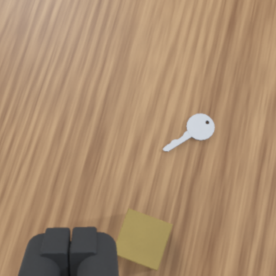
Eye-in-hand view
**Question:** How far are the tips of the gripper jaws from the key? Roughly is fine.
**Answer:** 28 cm

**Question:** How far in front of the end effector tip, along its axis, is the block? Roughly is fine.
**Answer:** 18 cm

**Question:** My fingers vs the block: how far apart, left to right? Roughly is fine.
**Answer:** Right by 4 cm

